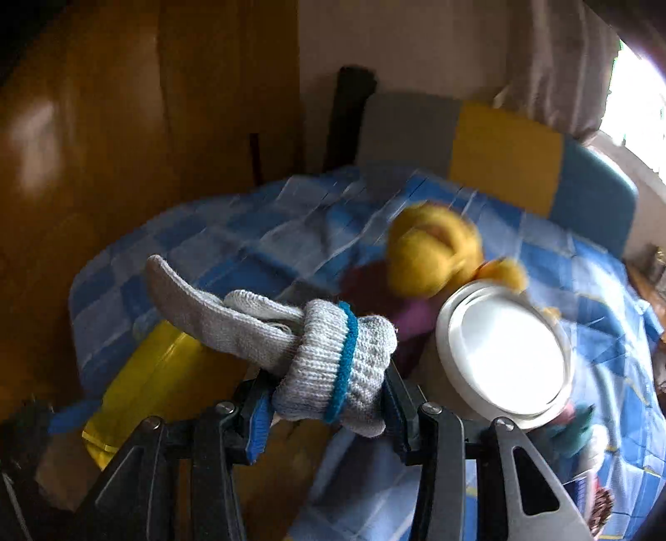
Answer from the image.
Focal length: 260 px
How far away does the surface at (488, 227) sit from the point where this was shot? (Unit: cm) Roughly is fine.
around 53 cm

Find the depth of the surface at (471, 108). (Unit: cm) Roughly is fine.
around 59 cm

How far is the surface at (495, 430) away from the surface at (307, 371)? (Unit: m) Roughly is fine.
around 0.07 m

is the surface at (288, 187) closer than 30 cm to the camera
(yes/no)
no

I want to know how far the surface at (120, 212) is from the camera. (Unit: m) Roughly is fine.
around 0.66 m

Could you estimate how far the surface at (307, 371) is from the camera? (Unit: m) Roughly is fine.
around 0.08 m

